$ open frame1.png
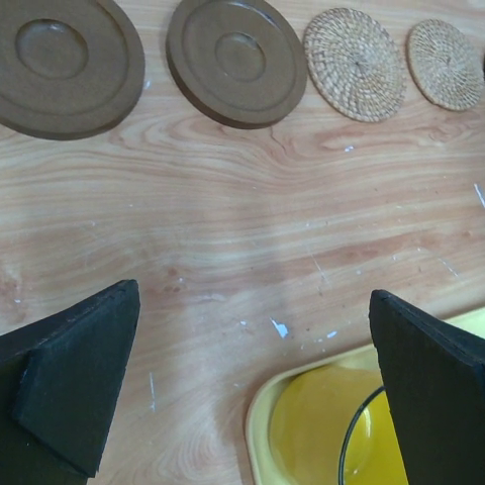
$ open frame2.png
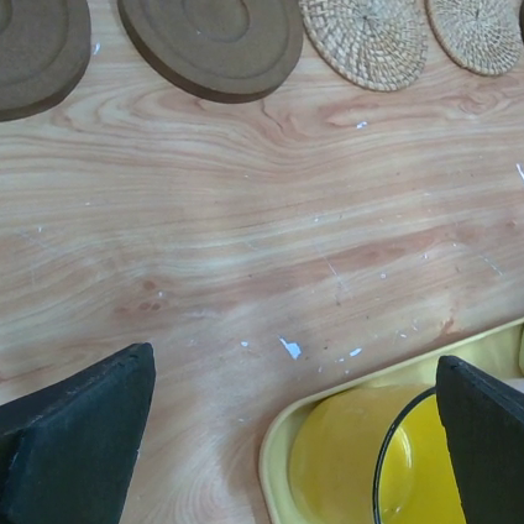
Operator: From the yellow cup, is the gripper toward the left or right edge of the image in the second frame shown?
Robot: left
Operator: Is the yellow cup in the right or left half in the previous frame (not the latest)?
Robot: right
